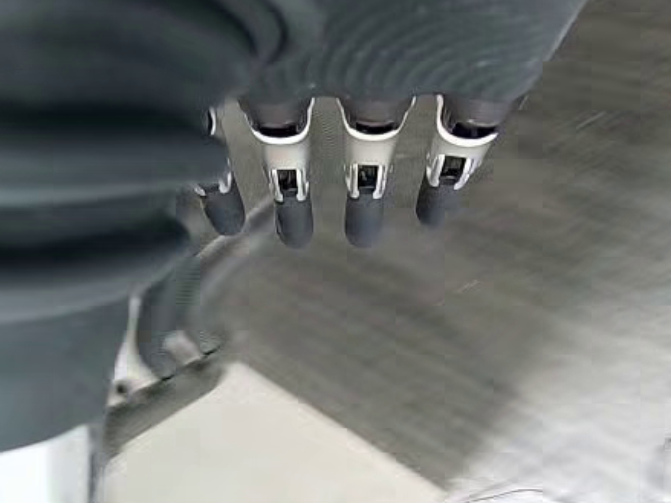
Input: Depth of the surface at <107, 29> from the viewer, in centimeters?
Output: I'd estimate 4.7 centimeters.
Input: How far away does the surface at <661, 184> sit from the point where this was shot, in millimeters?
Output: The camera is 536 millimeters from the surface at <661, 184>.
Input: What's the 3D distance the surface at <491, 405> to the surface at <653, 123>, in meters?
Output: Approximately 0.424 meters.
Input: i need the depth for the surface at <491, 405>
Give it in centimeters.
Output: The depth is 71.8 centimeters.
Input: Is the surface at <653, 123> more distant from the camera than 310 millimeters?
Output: Yes.
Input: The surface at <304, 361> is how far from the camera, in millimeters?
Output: Looks like 907 millimeters.
